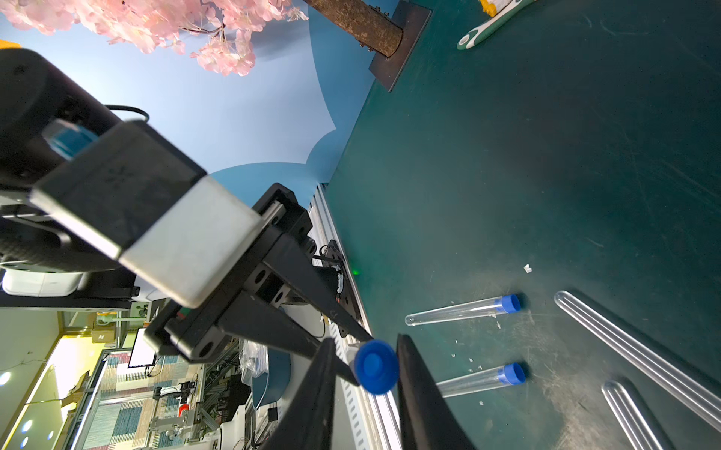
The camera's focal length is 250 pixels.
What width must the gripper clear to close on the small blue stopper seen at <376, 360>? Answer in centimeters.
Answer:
approx. 1.5 centimeters
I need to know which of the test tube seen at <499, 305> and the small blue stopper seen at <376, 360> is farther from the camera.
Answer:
the test tube
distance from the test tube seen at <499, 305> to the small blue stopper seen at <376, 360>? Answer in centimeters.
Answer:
approx. 22.7 centimeters
